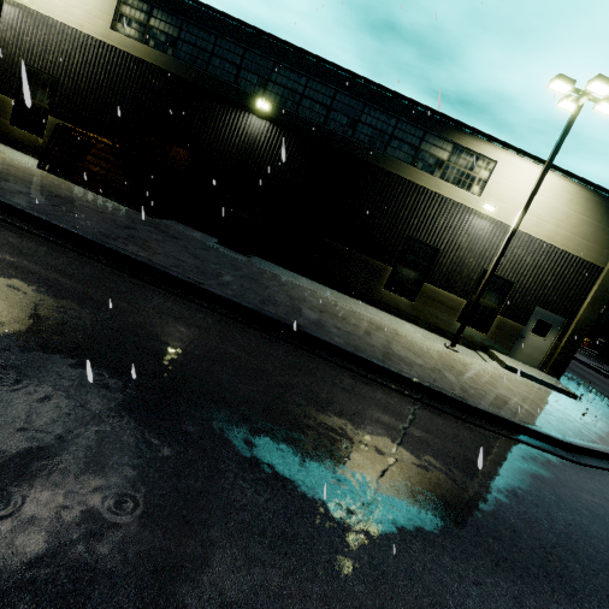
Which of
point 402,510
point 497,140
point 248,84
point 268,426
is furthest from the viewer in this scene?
point 248,84

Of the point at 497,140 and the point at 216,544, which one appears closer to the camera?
the point at 216,544

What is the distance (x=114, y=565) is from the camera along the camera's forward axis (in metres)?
2.67

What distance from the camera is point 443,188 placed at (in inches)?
603

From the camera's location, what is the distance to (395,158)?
50.5ft

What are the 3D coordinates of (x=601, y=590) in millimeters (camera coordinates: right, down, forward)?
(3618, 3483, 4356)

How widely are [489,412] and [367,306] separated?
836 centimetres

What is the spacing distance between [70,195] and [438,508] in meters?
12.6

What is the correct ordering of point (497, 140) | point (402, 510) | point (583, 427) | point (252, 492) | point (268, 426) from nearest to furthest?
point (252, 492) → point (402, 510) → point (268, 426) → point (583, 427) → point (497, 140)

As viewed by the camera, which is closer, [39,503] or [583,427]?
[39,503]

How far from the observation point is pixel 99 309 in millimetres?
6208

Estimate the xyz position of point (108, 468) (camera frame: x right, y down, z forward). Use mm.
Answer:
(-1653, 1410, 3411)

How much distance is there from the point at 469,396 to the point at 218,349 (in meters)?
6.09

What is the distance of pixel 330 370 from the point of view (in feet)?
25.0

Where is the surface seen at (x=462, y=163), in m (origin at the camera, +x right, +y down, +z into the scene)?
(6.44, -5.69, 15.18)

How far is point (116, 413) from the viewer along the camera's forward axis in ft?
13.5

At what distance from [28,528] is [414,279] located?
603 inches

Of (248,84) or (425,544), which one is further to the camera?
(248,84)

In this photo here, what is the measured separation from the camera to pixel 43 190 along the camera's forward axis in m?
11.2

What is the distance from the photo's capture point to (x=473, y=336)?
53.3ft

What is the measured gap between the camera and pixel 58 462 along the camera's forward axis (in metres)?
3.29

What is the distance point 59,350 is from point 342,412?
392cm

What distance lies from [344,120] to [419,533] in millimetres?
15074
